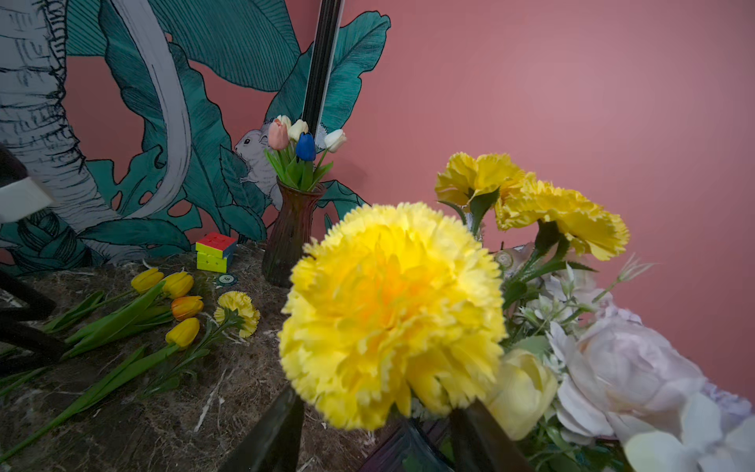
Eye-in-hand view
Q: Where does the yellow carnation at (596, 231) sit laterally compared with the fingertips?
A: right by 13.1cm
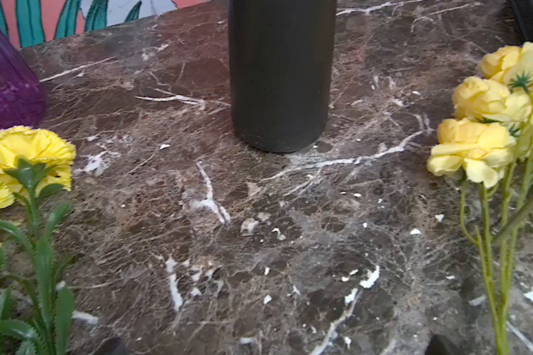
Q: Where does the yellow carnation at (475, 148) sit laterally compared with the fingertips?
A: right by 16.4cm
